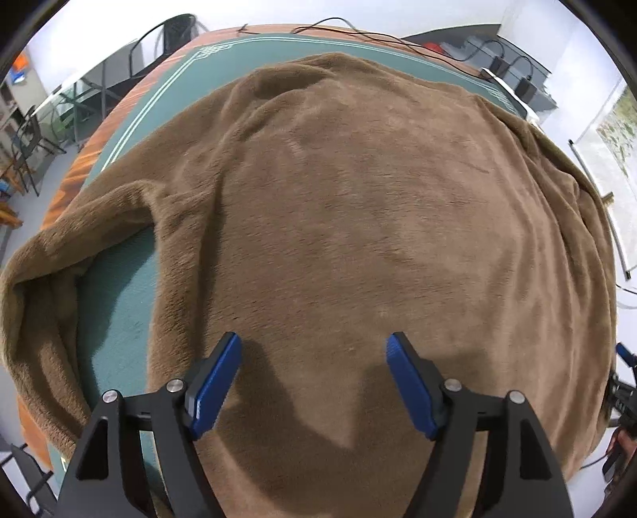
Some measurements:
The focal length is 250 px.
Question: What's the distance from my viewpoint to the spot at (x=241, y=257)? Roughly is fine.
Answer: 15 centimeters

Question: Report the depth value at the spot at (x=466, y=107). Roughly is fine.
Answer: 24 centimeters

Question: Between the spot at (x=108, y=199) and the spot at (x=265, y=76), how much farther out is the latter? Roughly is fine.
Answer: 7 centimeters

